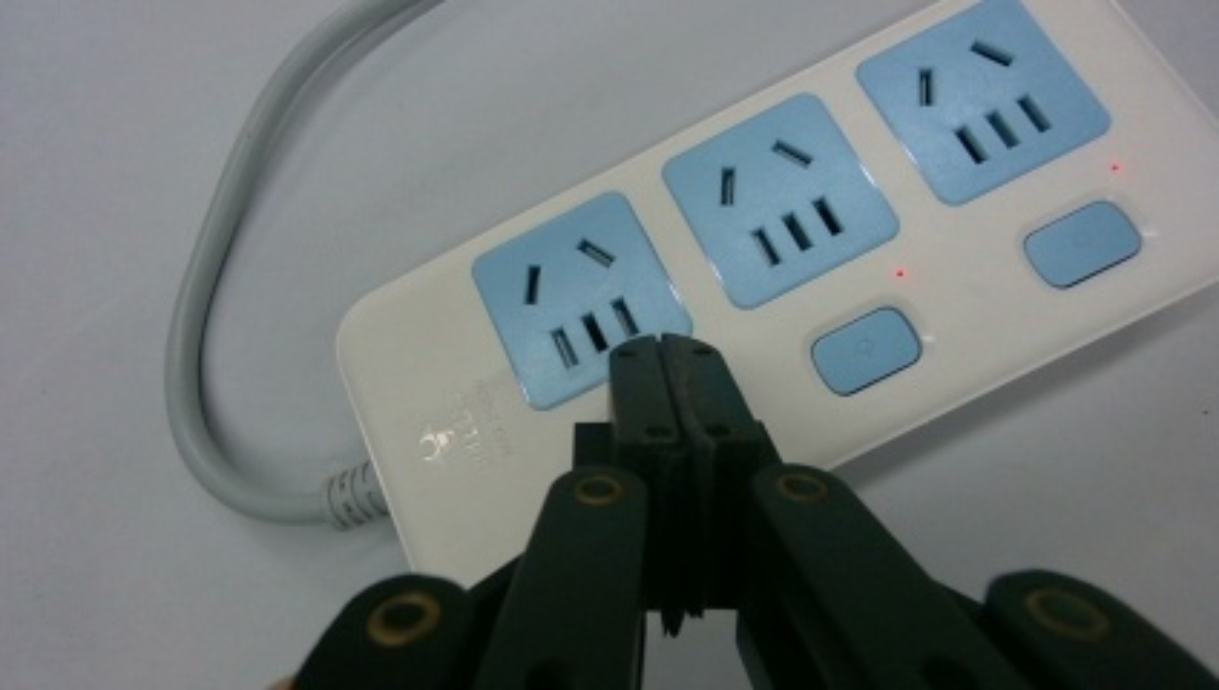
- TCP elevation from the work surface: 3.0 cm
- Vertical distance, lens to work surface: 14.3 cm
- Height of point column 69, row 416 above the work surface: 0.0 cm
